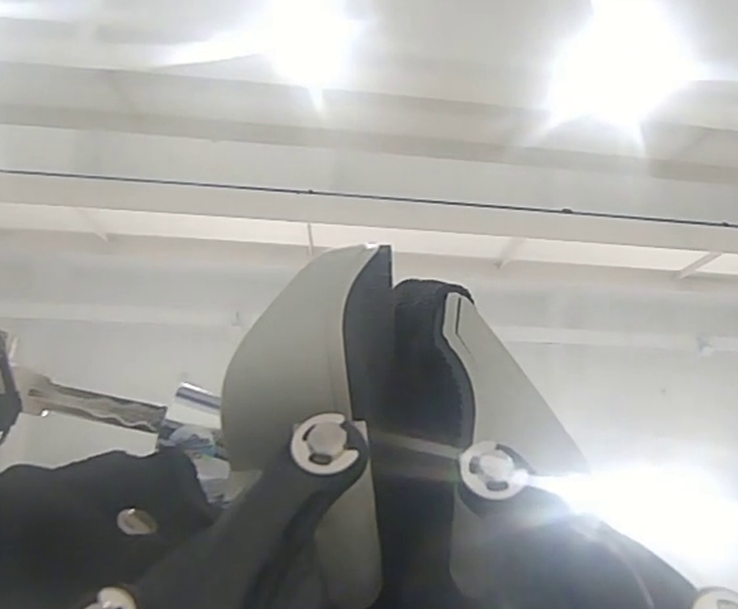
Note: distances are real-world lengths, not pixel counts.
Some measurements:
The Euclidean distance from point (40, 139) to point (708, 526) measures 5.8 m.
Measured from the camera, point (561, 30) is 4.6 m away.
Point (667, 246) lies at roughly 4.5 m from the camera.
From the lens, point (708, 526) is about 4.1 m away.
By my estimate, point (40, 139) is 5.2 m from the camera.
